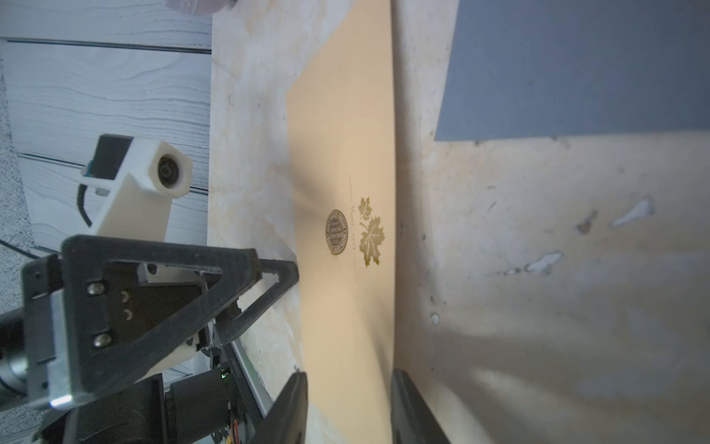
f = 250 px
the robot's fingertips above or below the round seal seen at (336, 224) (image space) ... below
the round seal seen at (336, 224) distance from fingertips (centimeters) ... 6.9
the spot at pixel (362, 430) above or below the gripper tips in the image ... below
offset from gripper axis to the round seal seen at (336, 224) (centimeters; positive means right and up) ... -0.8, 3.2
